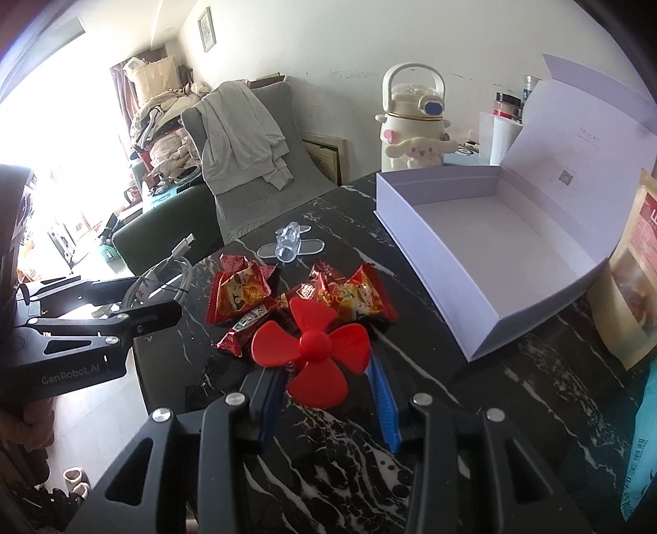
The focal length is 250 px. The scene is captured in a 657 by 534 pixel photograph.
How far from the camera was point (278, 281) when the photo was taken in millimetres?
258

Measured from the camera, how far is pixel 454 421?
0.061 meters

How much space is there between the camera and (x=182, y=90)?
154.5 centimetres

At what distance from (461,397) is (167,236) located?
1036mm

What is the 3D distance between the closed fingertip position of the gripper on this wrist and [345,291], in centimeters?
7.6

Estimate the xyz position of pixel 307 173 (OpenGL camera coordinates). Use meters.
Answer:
(-0.077, 0.433, -0.925)

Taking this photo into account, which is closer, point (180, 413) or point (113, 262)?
point (180, 413)

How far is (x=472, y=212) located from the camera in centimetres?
30.2

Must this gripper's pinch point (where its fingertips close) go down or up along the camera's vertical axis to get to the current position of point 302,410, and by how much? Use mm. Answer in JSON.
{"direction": "down", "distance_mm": 56}

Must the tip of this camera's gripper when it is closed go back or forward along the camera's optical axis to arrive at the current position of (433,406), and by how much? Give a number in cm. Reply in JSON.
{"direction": "back", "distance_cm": 6.0}

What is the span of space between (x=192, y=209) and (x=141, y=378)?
0.843 m

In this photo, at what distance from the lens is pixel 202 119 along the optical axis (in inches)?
25.69

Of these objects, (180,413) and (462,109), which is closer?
(180,413)

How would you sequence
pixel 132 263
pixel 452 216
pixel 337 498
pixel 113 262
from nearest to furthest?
pixel 337 498 < pixel 452 216 < pixel 132 263 < pixel 113 262

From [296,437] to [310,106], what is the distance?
44.13 inches

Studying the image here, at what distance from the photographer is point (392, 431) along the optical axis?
66 mm

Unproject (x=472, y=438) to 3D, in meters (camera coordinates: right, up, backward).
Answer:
(0.046, -0.048, -0.058)

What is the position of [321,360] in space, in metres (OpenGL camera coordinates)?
(-0.003, -0.032, -0.104)

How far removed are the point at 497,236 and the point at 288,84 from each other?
3.110 feet

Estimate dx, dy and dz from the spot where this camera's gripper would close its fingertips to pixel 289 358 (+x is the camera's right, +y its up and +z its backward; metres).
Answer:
(-0.017, 0.006, 0.028)

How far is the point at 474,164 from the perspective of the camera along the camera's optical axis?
365 millimetres

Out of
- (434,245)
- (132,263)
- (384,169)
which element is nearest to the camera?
(434,245)

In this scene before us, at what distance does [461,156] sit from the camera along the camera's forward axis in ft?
1.274

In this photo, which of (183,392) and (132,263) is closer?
(183,392)

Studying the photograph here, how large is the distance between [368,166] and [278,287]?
0.763m

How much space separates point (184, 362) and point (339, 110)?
3.078 feet

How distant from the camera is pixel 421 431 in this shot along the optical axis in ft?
0.207
